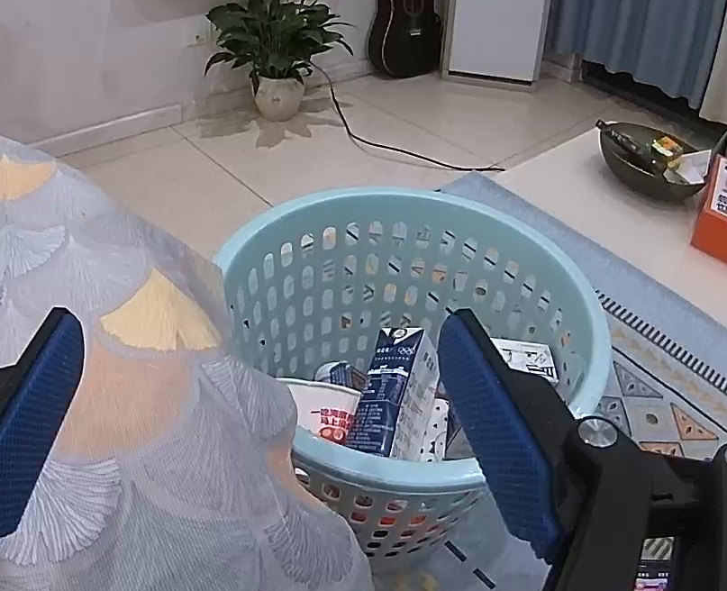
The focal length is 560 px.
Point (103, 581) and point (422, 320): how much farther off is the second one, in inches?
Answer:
14.1
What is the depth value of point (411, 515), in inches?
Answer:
12.4
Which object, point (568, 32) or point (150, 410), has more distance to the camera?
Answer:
point (568, 32)
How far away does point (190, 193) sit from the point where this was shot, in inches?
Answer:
61.1
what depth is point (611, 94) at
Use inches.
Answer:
100.3
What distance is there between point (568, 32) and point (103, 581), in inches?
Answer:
112.8
